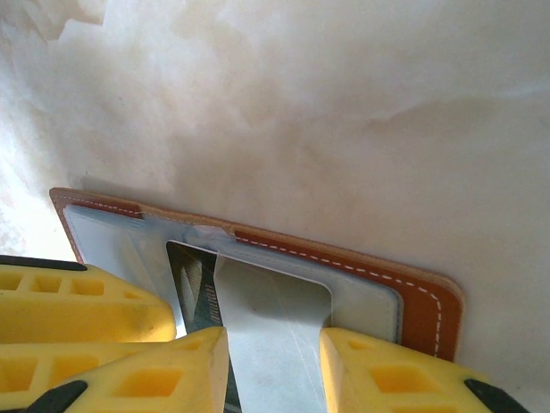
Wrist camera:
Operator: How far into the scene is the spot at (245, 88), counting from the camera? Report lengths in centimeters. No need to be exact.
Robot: 8 cm from the camera.
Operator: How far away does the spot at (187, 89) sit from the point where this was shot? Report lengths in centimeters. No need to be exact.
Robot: Its depth is about 9 cm.
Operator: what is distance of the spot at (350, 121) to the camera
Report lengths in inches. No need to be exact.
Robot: Approximately 3 in.
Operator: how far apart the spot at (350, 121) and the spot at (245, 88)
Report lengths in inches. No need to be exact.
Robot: Best guess: 1 in.
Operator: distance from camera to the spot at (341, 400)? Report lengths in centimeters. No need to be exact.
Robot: Approximately 7 cm.
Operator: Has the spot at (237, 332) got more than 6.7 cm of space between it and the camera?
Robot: yes
